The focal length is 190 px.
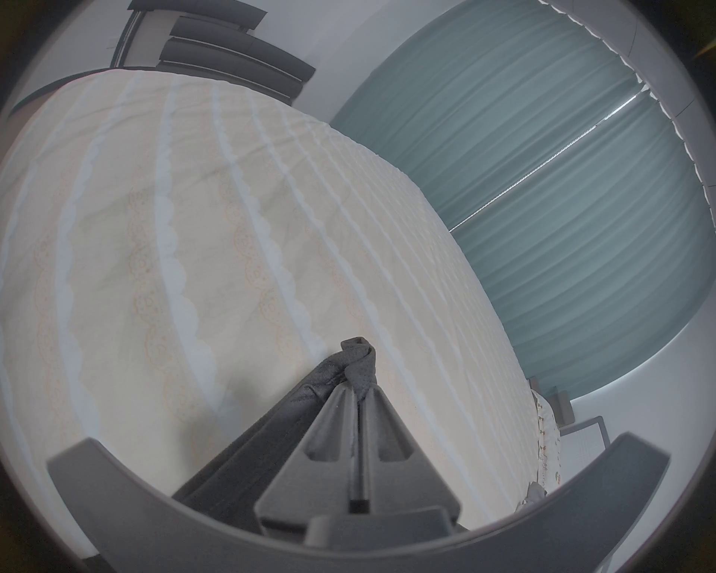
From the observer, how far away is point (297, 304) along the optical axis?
0.487 ft

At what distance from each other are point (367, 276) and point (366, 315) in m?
0.055

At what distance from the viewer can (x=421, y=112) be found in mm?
1161

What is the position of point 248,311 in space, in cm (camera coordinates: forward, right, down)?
(12.0, -7.3, 1.7)

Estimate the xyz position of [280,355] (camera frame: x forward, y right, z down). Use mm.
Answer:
(121, -51, 46)

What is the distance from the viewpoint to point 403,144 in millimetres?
1333

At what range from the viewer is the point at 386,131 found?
138.0cm

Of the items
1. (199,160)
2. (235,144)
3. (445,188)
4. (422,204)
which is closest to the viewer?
(199,160)

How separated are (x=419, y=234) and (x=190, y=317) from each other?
507 mm

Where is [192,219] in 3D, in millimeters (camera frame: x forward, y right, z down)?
(115, -124, -51)

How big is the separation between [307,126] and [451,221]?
3.924 feet

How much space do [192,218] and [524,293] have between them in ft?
5.212

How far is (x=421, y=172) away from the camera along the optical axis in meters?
1.310

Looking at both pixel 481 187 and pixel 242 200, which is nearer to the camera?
pixel 242 200

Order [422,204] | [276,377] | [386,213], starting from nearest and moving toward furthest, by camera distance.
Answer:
[276,377] → [386,213] → [422,204]

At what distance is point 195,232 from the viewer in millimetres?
113

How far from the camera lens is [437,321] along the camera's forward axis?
1.000 feet

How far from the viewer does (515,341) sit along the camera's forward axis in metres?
1.147

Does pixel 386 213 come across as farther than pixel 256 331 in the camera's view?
Yes

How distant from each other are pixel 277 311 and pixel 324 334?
4.2 centimetres

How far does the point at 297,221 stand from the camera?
194 millimetres

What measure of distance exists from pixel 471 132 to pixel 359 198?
4.598 feet
